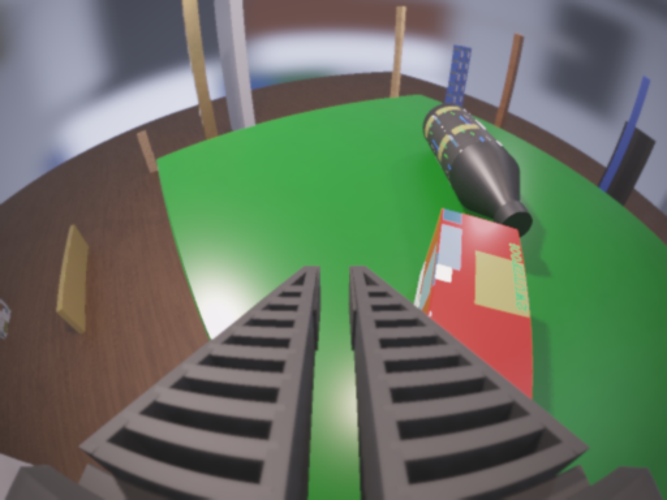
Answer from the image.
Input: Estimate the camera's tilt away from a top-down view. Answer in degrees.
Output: 44
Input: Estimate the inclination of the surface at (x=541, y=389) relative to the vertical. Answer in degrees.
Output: 90
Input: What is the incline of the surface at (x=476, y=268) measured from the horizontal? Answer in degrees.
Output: 0
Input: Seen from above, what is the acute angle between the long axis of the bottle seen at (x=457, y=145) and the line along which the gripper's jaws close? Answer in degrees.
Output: 88
